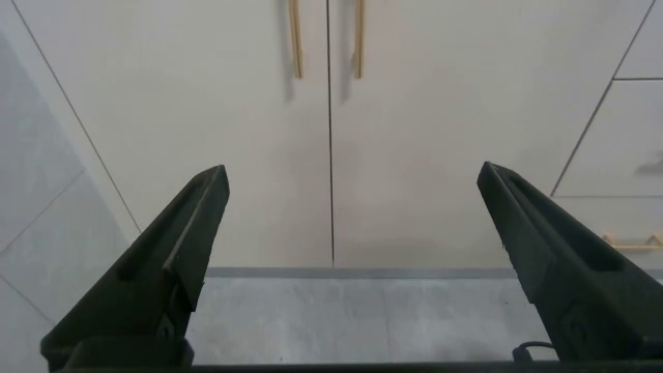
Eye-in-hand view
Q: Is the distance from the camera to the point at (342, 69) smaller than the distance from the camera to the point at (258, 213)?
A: yep
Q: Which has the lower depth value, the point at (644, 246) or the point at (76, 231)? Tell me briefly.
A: The point at (76, 231) is closest.
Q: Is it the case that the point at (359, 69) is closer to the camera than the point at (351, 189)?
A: yep
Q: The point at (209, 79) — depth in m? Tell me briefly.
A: The depth is 0.472 m.
